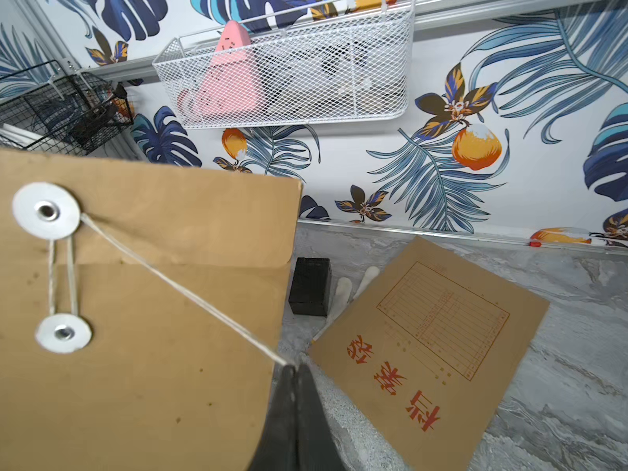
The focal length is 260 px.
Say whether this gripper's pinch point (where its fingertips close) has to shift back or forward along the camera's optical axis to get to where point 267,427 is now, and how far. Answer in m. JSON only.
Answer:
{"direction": "back", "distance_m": 0.029}

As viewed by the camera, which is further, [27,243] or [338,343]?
[338,343]

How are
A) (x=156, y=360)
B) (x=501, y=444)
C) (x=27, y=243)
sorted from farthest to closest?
(x=501, y=444)
(x=156, y=360)
(x=27, y=243)

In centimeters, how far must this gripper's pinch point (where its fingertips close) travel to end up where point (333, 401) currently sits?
37.8

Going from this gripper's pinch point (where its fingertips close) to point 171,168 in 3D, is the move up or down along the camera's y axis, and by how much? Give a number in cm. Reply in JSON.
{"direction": "up", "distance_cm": 8.0}

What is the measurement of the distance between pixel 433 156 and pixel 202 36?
49.2cm

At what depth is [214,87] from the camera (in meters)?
0.400

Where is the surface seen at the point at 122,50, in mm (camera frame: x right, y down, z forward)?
(-417, -376, 539)

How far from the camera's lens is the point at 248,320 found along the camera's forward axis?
0.168 m

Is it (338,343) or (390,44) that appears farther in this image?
(338,343)

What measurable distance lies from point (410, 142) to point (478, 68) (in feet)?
0.469

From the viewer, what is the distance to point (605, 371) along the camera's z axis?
403 millimetres

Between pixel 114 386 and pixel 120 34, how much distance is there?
65.9 cm

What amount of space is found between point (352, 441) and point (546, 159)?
0.534 metres

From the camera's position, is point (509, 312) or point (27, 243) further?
point (509, 312)

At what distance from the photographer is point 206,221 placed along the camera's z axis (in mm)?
142

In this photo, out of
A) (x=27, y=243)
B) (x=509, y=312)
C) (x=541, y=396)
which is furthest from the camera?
(x=509, y=312)

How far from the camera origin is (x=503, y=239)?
0.585 m

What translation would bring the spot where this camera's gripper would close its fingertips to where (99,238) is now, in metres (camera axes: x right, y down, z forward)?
(-0.106, -0.047, 0.033)

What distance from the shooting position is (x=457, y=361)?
432mm

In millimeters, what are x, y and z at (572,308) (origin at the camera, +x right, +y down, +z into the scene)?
(427, 113, 468)

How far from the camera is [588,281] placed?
49.6 centimetres

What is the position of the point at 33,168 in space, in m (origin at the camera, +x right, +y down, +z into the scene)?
(-0.126, -0.028, 0.110)

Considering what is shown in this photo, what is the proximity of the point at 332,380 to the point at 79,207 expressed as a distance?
0.420 meters

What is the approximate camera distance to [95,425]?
0.555ft

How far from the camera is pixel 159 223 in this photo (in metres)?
0.135

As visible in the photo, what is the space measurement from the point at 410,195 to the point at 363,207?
4.48 inches
